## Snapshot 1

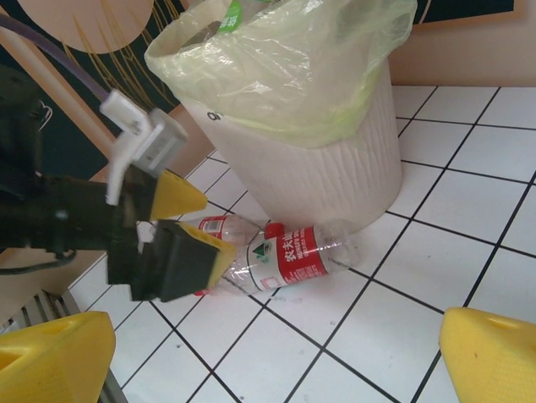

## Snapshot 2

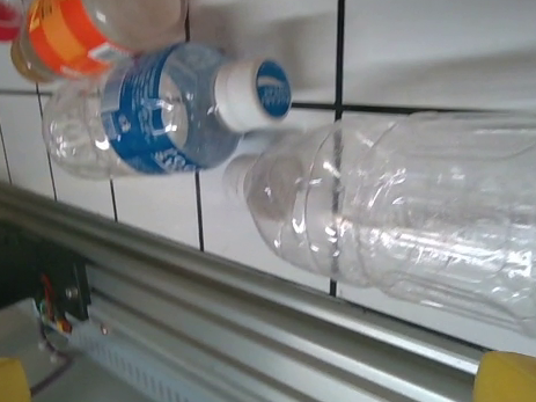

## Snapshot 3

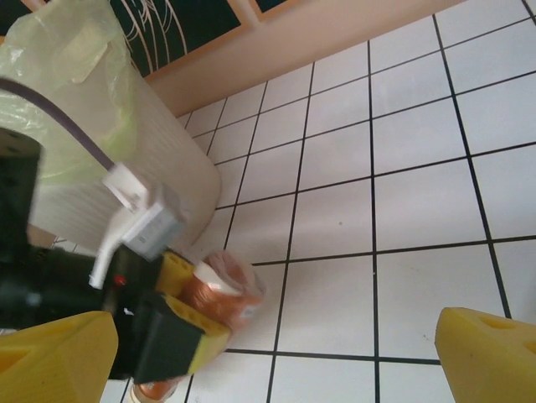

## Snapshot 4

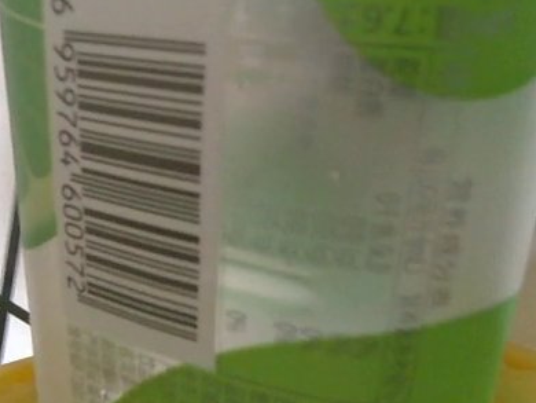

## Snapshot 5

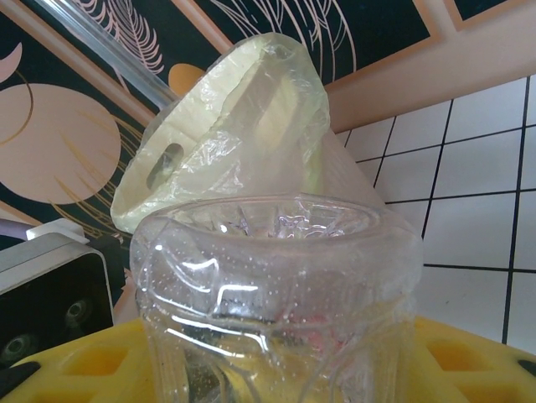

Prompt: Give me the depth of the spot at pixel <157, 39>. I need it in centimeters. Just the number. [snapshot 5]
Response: 69.7

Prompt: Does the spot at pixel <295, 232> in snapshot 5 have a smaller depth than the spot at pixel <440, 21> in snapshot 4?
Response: No

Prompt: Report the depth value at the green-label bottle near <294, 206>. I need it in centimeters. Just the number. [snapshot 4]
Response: 4.9

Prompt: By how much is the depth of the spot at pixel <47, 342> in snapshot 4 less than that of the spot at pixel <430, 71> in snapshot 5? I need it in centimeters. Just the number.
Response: 45.9

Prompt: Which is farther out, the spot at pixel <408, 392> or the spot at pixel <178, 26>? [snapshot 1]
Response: spot at pixel <178, 26>

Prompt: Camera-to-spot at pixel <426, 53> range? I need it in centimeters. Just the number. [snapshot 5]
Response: 50.0

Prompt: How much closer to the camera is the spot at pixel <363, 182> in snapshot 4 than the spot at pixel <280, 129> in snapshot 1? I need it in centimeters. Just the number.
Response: 26.9

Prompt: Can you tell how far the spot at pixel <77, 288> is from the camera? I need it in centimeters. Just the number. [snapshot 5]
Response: 10.8

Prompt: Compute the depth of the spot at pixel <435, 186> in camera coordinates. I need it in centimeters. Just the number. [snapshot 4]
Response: 4.9

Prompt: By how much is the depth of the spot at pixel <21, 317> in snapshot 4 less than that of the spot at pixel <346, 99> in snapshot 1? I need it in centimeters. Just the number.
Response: 15.5

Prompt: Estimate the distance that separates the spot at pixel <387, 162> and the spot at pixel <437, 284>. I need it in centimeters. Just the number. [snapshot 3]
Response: 15.8

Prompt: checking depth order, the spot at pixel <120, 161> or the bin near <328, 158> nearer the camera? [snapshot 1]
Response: spot at pixel <120, 161>

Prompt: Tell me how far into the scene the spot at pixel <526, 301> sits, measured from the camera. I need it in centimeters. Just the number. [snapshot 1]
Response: 31.5

